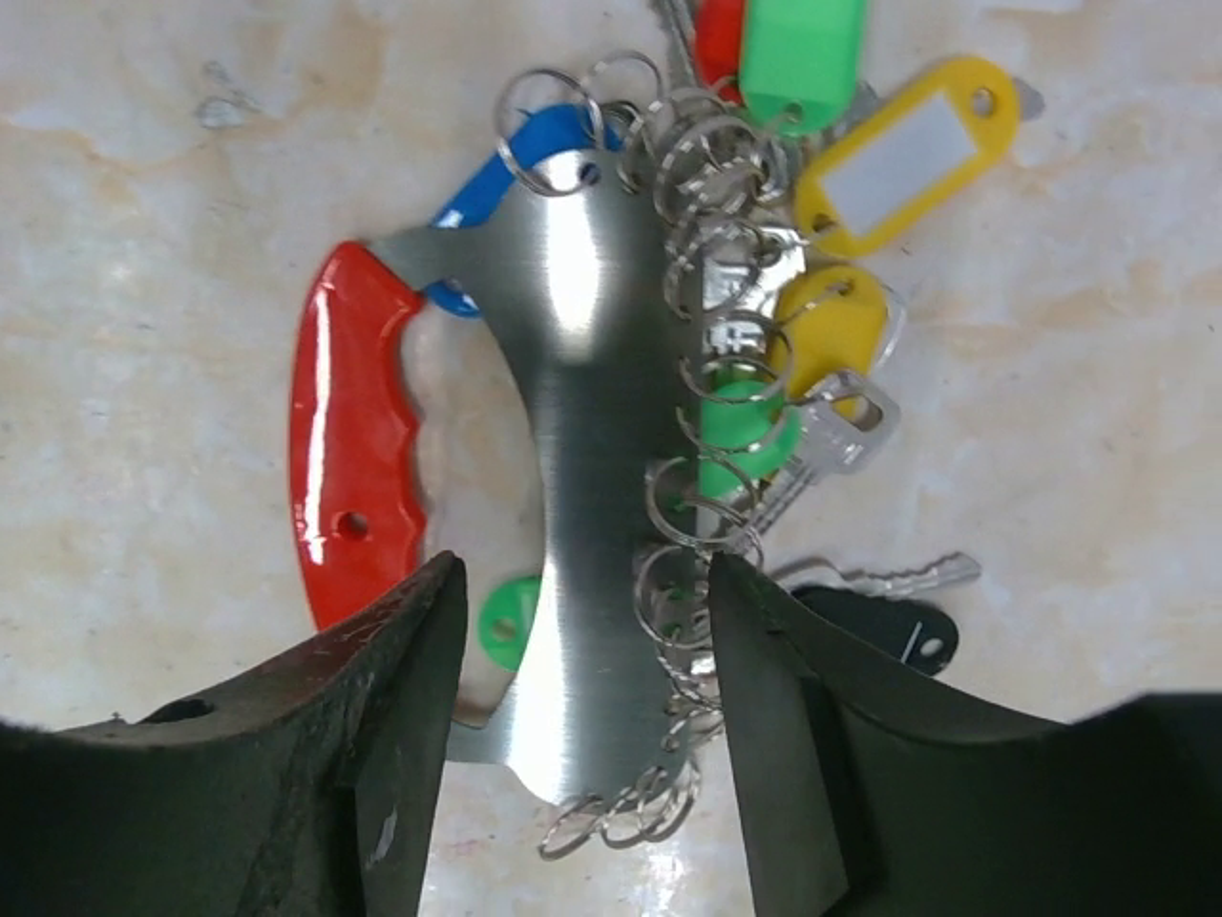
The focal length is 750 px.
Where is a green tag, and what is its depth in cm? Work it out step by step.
Location: (799, 42)
Endpoints: (741, 67), (856, 67)
Size in the image = 856 − 741 = 115 px
Physical size ≈ 2.2 cm
Distance from the camera = focal length × physical size ÷ size in the image = 750 × 2.2 ÷ 115 = 14.3 cm
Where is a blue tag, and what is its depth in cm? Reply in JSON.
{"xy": [558, 128], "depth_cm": 14.4}
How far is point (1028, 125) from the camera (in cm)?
15.1
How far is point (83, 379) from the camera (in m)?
0.16
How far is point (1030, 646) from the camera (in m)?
0.19
